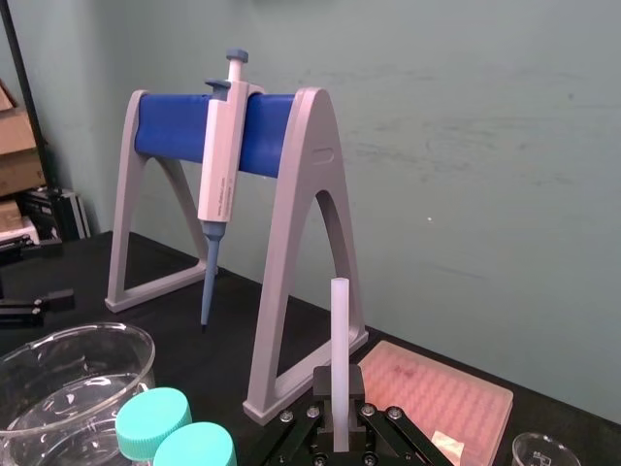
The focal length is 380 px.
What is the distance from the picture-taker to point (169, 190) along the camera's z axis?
1141 mm

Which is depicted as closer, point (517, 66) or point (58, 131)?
point (517, 66)

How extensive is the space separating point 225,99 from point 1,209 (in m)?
1.549

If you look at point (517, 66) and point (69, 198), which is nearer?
point (517, 66)

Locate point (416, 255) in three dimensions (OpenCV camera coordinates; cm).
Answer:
(19.0, 3.1, 70.8)

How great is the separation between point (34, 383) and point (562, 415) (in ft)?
1.359

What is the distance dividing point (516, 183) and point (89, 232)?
162.5 cm

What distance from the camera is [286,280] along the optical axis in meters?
0.307

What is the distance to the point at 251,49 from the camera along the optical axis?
2.623 feet

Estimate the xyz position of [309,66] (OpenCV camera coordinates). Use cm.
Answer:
(-1.0, -33.0, 72.7)

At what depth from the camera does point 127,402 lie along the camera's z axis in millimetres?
190

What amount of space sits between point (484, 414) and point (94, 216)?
5.337ft

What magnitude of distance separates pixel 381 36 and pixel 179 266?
50.6 centimetres

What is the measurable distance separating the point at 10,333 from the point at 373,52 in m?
0.660

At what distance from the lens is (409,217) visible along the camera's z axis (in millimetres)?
694

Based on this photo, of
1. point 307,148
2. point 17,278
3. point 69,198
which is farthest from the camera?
point 69,198

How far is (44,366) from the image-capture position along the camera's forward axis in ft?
0.810

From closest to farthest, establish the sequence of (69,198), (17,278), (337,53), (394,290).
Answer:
(17,278)
(337,53)
(394,290)
(69,198)

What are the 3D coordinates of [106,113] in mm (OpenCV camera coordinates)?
(-681, -413, 1241)

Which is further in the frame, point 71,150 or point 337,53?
point 71,150

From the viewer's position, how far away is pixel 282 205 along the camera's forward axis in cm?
30.0

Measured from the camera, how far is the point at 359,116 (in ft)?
2.280

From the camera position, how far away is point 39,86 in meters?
1.489
